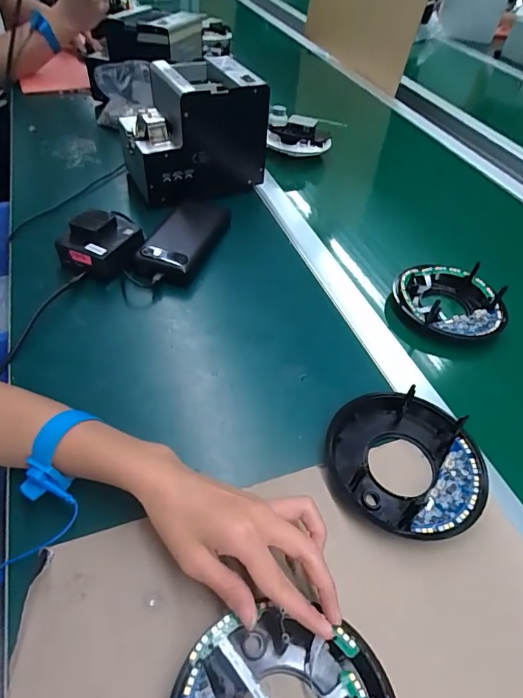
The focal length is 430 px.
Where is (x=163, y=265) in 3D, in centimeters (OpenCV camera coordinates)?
(-11.3, -9.7, 50.1)

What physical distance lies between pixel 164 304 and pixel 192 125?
0.791ft

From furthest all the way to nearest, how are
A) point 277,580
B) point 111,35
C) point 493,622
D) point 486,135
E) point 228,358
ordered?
point 486,135 → point 111,35 → point 228,358 → point 493,622 → point 277,580

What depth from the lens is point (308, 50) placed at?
120.8 centimetres

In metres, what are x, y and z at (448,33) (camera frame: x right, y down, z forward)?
(0.675, -1.139, 1.556)

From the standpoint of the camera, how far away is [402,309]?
503mm

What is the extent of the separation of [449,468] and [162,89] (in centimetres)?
54.6

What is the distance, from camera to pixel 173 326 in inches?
18.28

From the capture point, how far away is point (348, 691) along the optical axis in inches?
10.11

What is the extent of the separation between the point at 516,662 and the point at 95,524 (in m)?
0.305

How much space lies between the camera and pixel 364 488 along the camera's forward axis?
1.145ft

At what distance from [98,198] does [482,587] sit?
0.625 m

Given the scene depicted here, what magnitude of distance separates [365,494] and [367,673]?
118 mm

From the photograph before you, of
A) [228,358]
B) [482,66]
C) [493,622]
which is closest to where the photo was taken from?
[493,622]

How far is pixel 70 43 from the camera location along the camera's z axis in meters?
0.919

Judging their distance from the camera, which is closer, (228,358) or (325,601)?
(325,601)

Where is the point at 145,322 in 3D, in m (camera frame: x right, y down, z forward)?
(-0.125, -0.028, 0.465)

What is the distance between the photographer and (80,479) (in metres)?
0.329

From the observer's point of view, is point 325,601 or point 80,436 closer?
point 325,601

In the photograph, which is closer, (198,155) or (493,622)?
(493,622)

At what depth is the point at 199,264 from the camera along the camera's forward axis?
1.705ft

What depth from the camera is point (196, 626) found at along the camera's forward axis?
0.282 meters

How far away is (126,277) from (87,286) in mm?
48
